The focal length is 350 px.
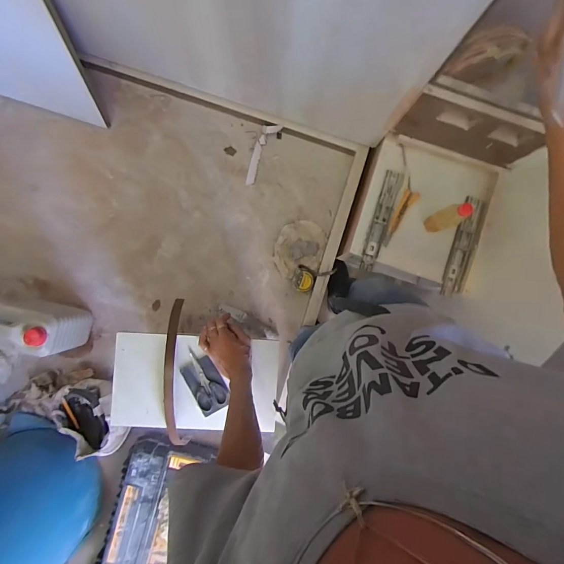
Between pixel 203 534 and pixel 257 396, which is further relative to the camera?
pixel 257 396

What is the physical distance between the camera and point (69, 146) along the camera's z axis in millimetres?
1051

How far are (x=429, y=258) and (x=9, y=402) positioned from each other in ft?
4.371

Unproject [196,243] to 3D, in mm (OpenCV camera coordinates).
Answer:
(-269, -121, 1081)

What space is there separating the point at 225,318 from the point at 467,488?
600 millimetres

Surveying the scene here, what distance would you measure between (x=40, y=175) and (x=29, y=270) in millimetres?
325

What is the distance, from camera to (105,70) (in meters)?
1.056

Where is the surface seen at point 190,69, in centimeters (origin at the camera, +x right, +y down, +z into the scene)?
(-25.4, -58.9, 95.8)

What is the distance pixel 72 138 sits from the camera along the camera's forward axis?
1.053 meters

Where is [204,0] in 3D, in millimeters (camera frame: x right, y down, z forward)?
(-158, -575, 704)

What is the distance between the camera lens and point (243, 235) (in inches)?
43.13

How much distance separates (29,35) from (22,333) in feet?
2.882

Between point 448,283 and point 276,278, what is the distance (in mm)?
497

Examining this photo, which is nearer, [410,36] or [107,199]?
[410,36]

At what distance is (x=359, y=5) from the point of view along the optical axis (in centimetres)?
59.2

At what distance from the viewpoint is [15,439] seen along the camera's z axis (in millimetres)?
938

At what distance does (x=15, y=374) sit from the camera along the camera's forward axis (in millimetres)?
1093

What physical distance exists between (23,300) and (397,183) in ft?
3.858

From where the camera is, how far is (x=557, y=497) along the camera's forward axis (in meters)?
0.171

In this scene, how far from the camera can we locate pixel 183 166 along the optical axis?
3.524ft

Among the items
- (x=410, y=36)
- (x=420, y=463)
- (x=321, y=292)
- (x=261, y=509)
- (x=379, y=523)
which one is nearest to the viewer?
(x=379, y=523)

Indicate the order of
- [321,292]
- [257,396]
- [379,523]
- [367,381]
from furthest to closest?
[321,292] → [257,396] → [367,381] → [379,523]

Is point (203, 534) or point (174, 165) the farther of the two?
point (174, 165)
